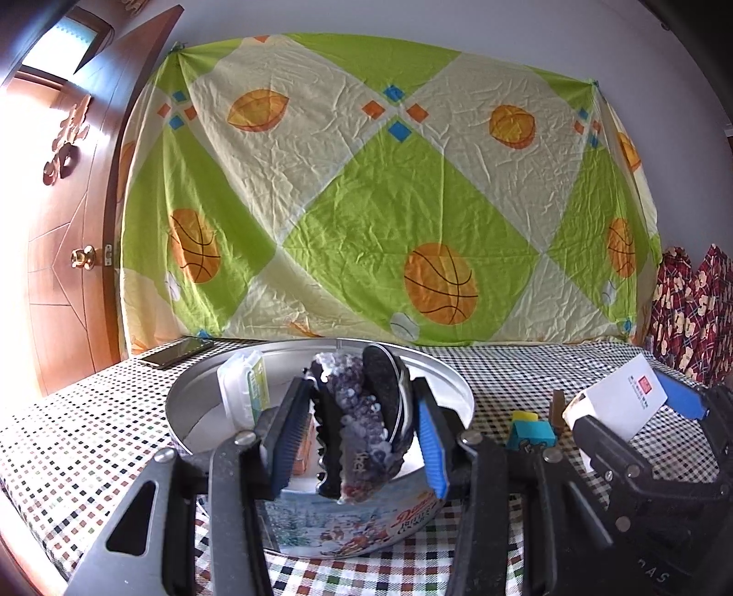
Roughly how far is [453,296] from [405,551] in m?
0.466

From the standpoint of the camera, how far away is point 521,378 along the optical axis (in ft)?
1.278

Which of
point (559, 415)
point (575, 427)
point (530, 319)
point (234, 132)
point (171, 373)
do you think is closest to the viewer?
point (575, 427)

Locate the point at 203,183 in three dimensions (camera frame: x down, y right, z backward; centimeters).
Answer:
(-27.8, -33.2, -48.6)

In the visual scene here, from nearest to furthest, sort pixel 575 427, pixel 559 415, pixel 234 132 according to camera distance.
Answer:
1. pixel 575 427
2. pixel 559 415
3. pixel 234 132

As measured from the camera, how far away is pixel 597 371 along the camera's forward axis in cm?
38.0

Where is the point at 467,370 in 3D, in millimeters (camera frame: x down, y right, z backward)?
(94, 180, -436)

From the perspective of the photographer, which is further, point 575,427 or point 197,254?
point 197,254

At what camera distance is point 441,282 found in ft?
1.706

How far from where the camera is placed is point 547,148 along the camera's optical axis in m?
0.458

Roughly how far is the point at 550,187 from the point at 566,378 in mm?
415

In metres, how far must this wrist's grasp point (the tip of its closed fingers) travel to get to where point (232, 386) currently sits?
0.124

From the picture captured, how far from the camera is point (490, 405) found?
31.4cm

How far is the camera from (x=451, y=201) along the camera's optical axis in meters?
0.488

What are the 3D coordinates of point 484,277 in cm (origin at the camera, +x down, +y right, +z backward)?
(-7.2, 25.0, -51.6)

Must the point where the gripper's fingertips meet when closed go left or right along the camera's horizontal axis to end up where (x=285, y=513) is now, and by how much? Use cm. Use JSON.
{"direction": "left", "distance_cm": 3.5}

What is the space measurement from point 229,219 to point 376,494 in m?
0.554

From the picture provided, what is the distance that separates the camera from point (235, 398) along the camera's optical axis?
8.01 inches

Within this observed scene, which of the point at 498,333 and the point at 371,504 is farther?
the point at 498,333

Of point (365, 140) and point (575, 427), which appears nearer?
point (575, 427)

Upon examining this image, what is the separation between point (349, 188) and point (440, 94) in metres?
0.306

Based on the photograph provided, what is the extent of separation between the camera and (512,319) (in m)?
0.537

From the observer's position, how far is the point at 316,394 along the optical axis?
0.386 ft

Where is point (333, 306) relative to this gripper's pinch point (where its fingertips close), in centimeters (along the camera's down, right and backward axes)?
(-4.9, -4.9, -42.3)

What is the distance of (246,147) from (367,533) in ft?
2.045

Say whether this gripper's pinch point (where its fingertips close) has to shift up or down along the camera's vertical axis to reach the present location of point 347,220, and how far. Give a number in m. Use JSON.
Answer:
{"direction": "up", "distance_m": 0.207}

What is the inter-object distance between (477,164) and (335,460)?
1.888 feet
